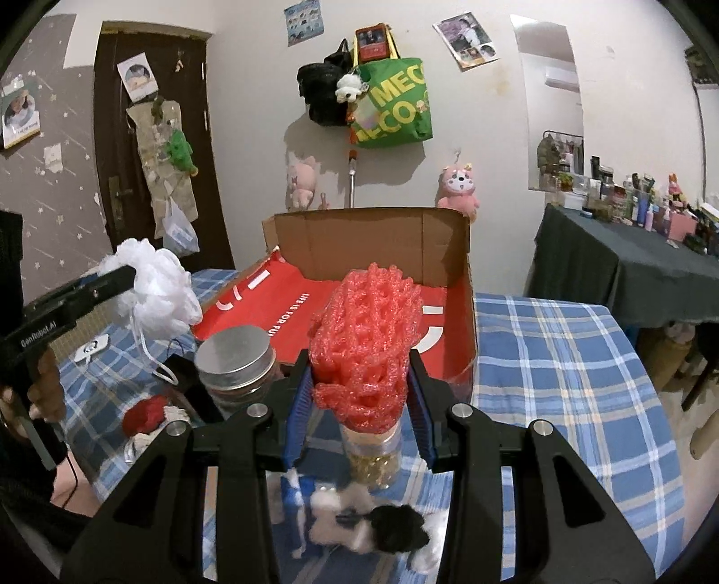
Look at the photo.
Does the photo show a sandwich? no
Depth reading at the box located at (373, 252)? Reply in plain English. The estimated depth of the box located at (373, 252) from the camera is 48.5 centimeters.
